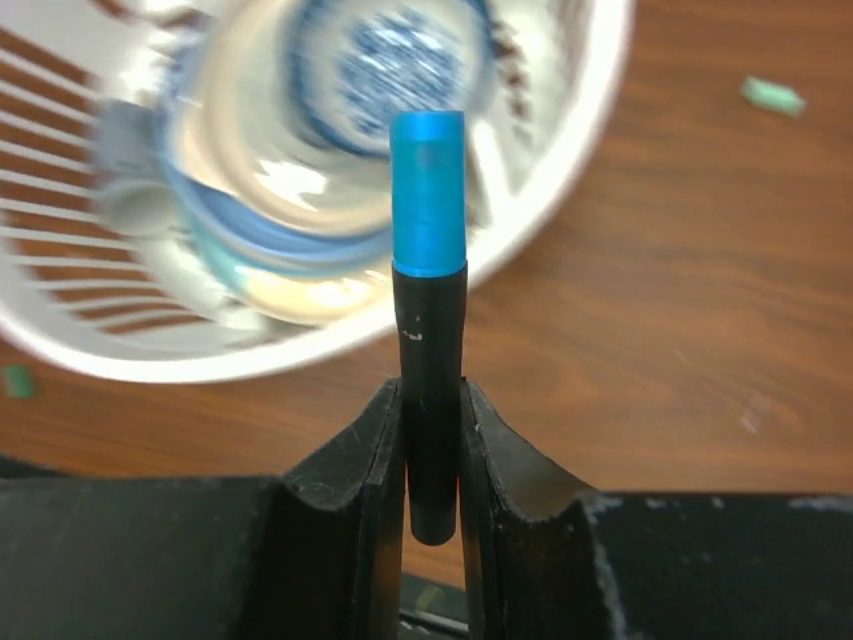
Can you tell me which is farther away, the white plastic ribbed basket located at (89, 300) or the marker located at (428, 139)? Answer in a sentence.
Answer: Depth comparison of the white plastic ribbed basket located at (89, 300) and the marker located at (428, 139): the farther is the white plastic ribbed basket.
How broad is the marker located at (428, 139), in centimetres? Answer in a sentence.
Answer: The marker located at (428, 139) is roughly 1.3 cm across.
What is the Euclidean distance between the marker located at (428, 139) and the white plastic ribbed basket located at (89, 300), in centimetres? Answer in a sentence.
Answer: Taking depth into account, the marker located at (428, 139) and the white plastic ribbed basket located at (89, 300) are 33.5 cm apart.
